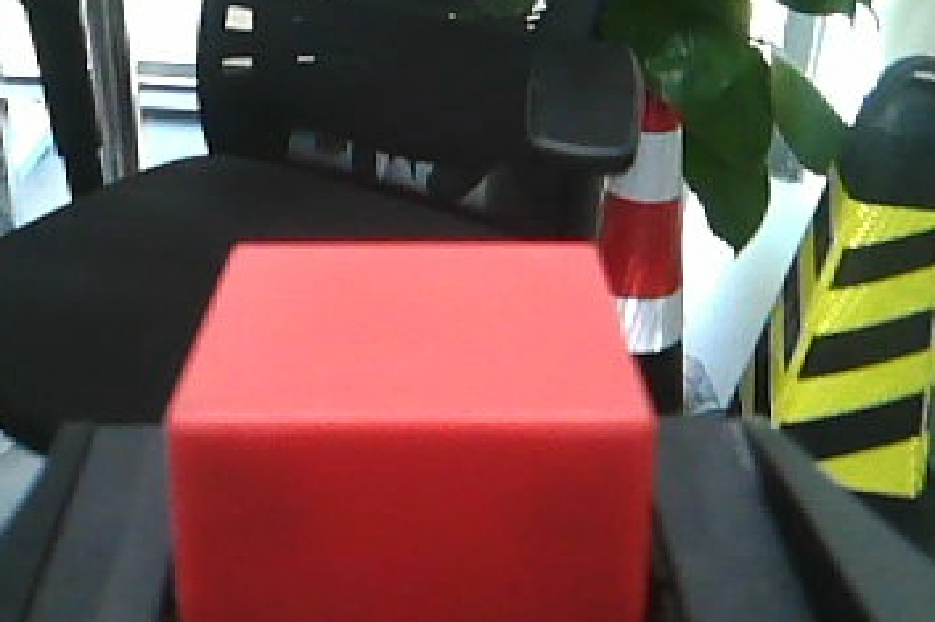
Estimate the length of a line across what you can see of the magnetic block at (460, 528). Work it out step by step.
Actual span ≈ 3.0 cm
Edge pixels: (176, 528), (647, 528)
Span in the image = 647 − 176 = 471 px
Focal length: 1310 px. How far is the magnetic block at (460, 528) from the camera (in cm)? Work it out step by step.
Distance = focal length × actual span / span in the image = 1310 × 3.0 / 471 = 8.3 cm
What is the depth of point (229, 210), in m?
1.318
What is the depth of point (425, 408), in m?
0.080
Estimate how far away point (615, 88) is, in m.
1.003
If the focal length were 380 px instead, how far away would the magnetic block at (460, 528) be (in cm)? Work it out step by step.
Distance = focal length × actual span / span in the image = 380 × 3.0 / 471 = 2.4 cm
